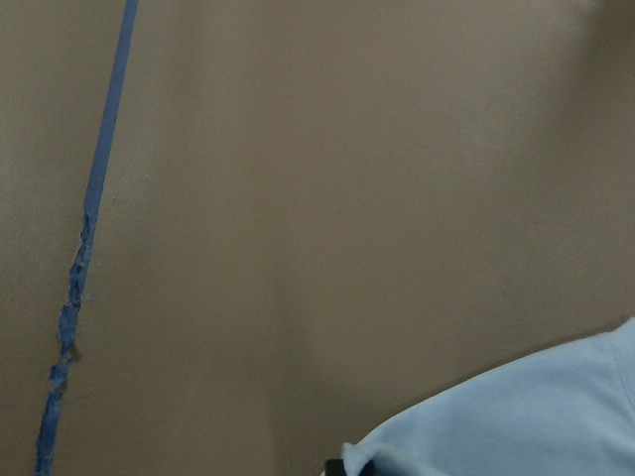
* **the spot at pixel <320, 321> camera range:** 0.250 m
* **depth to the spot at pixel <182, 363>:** 0.244 m
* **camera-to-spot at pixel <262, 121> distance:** 0.303 m
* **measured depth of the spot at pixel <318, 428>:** 0.229 m
